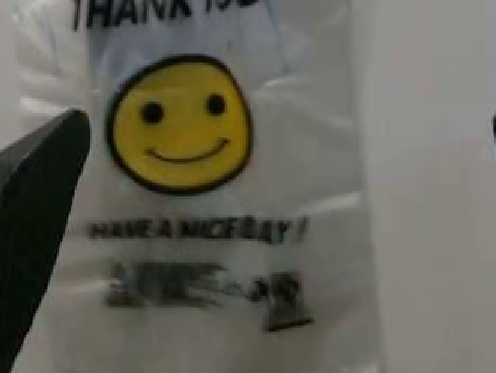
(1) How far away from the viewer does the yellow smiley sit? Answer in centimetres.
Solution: Roughly 41.4 cm from the viewpoint.
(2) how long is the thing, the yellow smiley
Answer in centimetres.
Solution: 12.5 cm, roughly.
